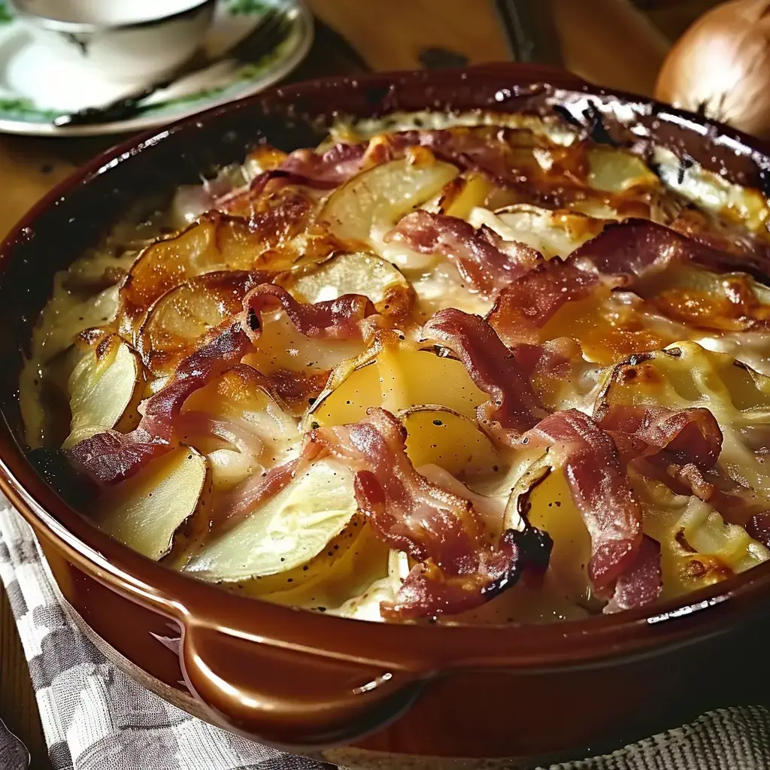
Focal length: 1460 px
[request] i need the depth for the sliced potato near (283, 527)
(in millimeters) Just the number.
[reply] 464
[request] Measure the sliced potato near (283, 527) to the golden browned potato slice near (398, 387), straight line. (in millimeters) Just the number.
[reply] 64
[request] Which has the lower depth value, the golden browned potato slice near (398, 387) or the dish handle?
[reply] dish handle
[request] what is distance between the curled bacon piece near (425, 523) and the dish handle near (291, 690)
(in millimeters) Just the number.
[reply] 74
